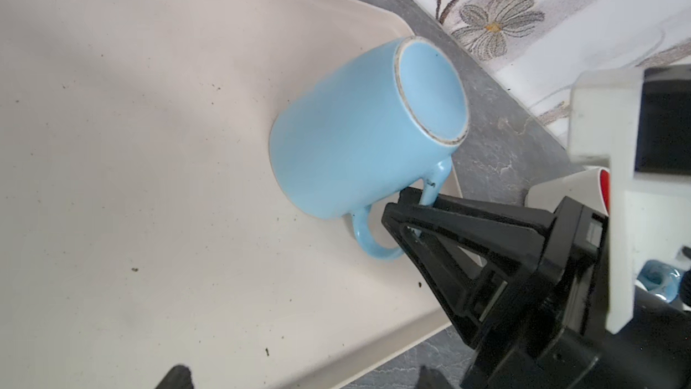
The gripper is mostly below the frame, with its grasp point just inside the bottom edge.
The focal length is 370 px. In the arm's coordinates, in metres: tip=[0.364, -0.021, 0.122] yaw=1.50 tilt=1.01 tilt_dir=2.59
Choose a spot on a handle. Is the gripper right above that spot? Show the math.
Handle: pixel (438, 174)
Spot straight below the gripper: (164, 363)
Gap right in the picture ≈ 0.106 m
Gap up in the picture ≈ 0.086 m
Picture right, in the arm's axes = (cos(yaw), sin(yaw)) = (cos(1.50), sin(1.50)) = (0.071, 0.997)
Picture up, in the arm's axes = (-sin(yaw), cos(yaw)) = (-0.997, 0.071)
Move = gap right * picture right + gap up * picture up = 0.106 * (0.071, 0.997) + 0.086 * (-0.997, 0.071) = (-0.078, 0.112) m
Target = tip + move = (0.364, -0.021) + (-0.078, 0.112) = (0.286, 0.091) m
Length of the move = sqrt((-0.078)^2 + 0.112^2) = 0.136 m
Lined up (within 0.02 m)? 0.136 >= 0.02, so no
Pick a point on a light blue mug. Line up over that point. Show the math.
Light blue mug: pixel (371, 132)
Spot straight below the gripper: (164, 363)
Gap right in the picture ≈ 0.066 m
Gap up in the picture ≈ 0.100 m
Picture right, in the arm's axes = (cos(yaw), sin(yaw)) = (cos(1.50), sin(1.50)) = (0.071, 0.997)
Picture up, in the arm's axes = (-sin(yaw), cos(yaw)) = (-0.997, 0.071)
Move = gap right * picture right + gap up * picture up = 0.066 * (0.071, 0.997) + 0.100 * (-0.997, 0.071) = (-0.095, 0.073) m
Target = tip + move = (0.364, -0.021) + (-0.095, 0.073) = (0.269, 0.052) m
Length of the move = sqrt((-0.095)^2 + 0.073^2) = 0.120 m
Lined up to begin with (within 0.02 m)? 0.120 >= 0.02, so no
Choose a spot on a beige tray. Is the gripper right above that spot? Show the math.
Beige tray: pixel (69, 239)
Spot straight below the gripper: (164, 363)
Gap right in the picture ≈ -0.050 m
Gap up in the picture ≈ 0.050 m
Picture right, in the arm's axes = (cos(yaw), sin(yaw)) = (cos(1.50), sin(1.50)) = (0.071, 0.997)
Picture up, in the arm's axes = (-sin(yaw), cos(yaw)) = (-0.997, 0.071)
Move = gap right * picture right + gap up * picture up = -0.050 * (0.071, 0.997) + 0.050 * (-0.997, 0.071) = (-0.053, -0.046) m
Target = tip + move = (0.364, -0.021) + (-0.053, -0.046) = (0.311, -0.067) m
Length of the move = sqrt((-0.053)^2 + (-0.046)^2) = 0.070 m
Lined up (within 0.02 m)? 0.070 >= 0.02, so no
